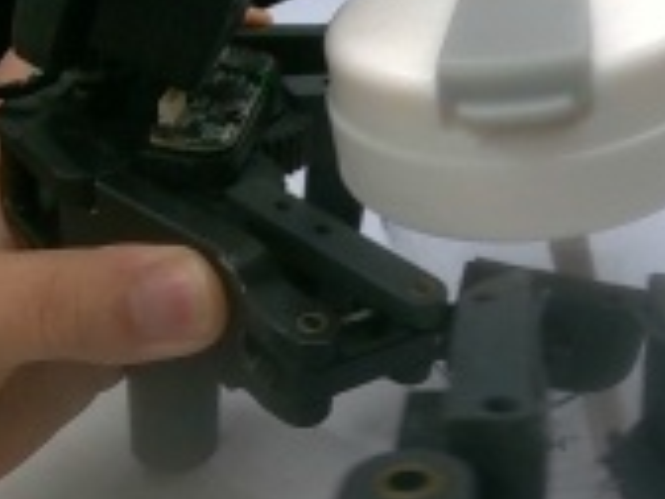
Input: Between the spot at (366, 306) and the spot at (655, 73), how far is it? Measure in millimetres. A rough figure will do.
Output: 63 mm
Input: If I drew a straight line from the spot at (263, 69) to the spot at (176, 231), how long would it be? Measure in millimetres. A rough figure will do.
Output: 52 mm
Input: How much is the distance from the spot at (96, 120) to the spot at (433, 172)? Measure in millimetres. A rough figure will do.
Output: 65 mm
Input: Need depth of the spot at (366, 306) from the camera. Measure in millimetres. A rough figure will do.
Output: 149 mm
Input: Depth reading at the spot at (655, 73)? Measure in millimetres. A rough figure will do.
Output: 138 mm
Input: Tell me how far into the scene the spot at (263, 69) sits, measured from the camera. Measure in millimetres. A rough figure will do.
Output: 189 mm
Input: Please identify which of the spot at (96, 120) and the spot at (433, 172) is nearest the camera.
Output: The spot at (433, 172)
